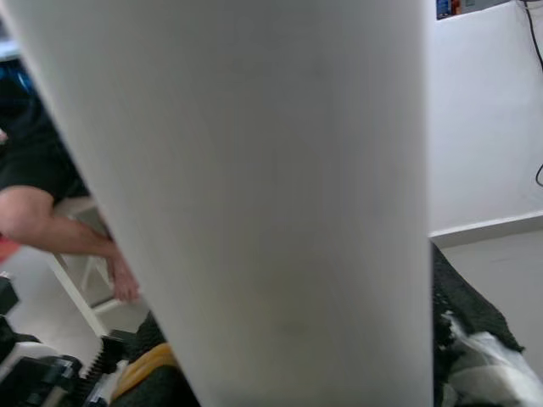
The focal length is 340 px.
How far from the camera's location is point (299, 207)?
60mm

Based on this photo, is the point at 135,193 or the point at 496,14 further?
the point at 496,14

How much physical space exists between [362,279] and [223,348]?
3.2cm

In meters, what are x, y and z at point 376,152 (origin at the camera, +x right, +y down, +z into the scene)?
(0.018, -0.008, 0.059)

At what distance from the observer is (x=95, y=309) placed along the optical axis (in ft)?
3.410

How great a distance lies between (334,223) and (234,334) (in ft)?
0.102

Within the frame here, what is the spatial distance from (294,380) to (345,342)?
14 mm

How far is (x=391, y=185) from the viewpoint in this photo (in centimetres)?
6.2

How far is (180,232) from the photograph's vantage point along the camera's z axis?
0.205ft

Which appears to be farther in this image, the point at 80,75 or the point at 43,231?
the point at 43,231

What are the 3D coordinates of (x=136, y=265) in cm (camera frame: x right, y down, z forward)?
(-2.9, 1.5, 7.4)

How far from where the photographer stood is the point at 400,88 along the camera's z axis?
59mm

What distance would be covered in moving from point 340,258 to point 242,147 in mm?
28

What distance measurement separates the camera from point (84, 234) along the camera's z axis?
0.916 meters

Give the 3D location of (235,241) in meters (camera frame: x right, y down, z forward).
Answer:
(-0.006, 0.008, 0.062)

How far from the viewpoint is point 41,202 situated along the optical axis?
882mm

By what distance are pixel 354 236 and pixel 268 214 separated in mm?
17

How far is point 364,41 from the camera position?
5.4 cm

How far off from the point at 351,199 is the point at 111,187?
0.046 metres

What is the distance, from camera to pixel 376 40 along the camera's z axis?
0.179ft

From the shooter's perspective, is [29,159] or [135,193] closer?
[135,193]
